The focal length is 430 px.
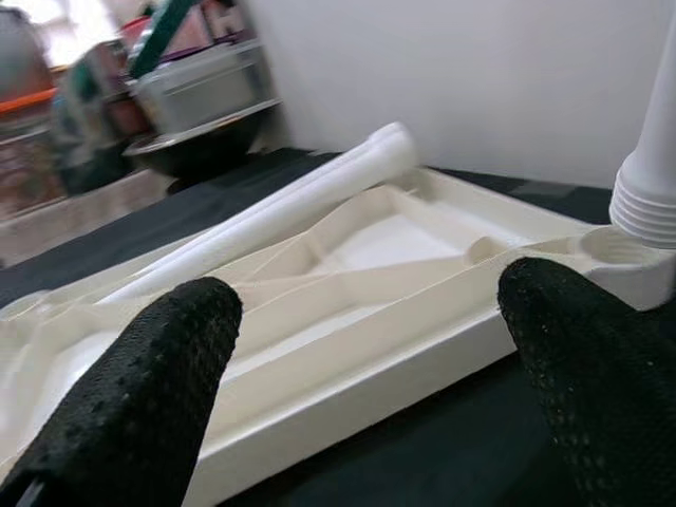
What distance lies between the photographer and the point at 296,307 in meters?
0.317

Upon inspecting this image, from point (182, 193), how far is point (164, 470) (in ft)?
2.864

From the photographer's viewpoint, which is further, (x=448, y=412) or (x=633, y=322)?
(x=448, y=412)

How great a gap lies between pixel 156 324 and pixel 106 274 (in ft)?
1.491

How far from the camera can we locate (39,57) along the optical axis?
1030 mm

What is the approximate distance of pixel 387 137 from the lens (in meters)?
0.471

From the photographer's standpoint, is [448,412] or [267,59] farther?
[267,59]

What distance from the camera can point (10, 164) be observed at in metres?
0.994

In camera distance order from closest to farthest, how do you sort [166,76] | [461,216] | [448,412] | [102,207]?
1. [448,412]
2. [461,216]
3. [166,76]
4. [102,207]

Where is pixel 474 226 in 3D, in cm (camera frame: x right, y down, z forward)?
(12.1, -2.6, 38.8)

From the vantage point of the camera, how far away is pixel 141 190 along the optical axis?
109.6 cm

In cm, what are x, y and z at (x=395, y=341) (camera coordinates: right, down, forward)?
(3.2, 5.0, 25.0)

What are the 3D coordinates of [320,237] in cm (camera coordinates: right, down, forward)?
(-2.0, -1.7, 42.3)

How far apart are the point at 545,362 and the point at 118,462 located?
0.236 ft

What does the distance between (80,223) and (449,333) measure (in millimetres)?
1085

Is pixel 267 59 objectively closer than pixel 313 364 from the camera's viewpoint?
No

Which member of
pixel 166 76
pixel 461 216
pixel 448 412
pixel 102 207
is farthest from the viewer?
pixel 102 207

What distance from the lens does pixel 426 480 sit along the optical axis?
19.9cm

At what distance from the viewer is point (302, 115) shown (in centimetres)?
90.8

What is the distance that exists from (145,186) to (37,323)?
753mm

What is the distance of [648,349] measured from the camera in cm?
6.3

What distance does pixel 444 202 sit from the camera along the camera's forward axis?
43.3 centimetres

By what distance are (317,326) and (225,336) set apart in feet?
0.744
